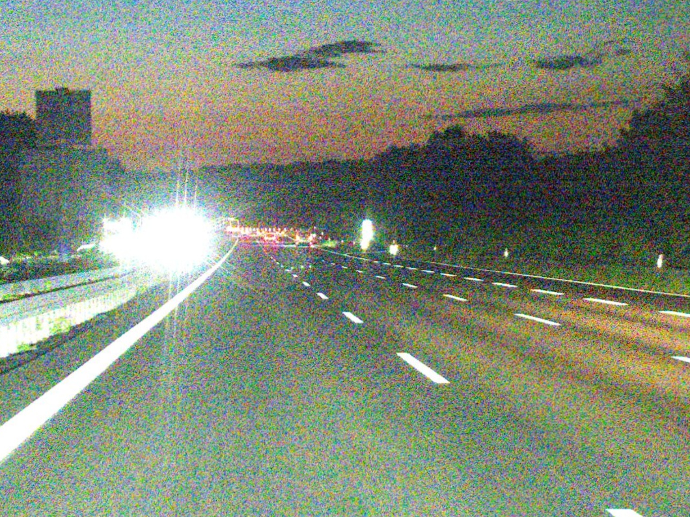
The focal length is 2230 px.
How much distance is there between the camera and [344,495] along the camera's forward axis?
13.4 m

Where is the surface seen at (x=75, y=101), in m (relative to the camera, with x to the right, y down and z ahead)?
(-6.89, -4.00, 56.86)

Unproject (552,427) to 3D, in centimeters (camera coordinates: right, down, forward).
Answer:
(172, 139, 1853)

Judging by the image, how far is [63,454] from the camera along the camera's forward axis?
15854 millimetres

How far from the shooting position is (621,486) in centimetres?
1410

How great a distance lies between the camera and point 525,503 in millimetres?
13267

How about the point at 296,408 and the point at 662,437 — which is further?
the point at 296,408

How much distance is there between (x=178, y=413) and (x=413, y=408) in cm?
237

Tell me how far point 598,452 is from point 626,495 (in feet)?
7.49

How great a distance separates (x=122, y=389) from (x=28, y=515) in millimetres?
10319

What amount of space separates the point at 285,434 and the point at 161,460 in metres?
2.23

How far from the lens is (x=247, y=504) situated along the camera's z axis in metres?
12.9

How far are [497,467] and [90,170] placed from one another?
140 ft

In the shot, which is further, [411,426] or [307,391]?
[307,391]

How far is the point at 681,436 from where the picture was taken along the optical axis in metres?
17.9

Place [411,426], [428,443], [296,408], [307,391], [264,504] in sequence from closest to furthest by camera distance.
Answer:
1. [264,504]
2. [428,443]
3. [411,426]
4. [296,408]
5. [307,391]

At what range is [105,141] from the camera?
56951 mm

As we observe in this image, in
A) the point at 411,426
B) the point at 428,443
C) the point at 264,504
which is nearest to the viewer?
the point at 264,504

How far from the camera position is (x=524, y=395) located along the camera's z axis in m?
22.4

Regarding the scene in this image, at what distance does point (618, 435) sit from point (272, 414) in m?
3.33

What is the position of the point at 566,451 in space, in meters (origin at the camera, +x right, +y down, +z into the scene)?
(1.62, 1.41, 16.43)

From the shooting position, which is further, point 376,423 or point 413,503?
point 376,423

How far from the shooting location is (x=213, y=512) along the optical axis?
12503 millimetres
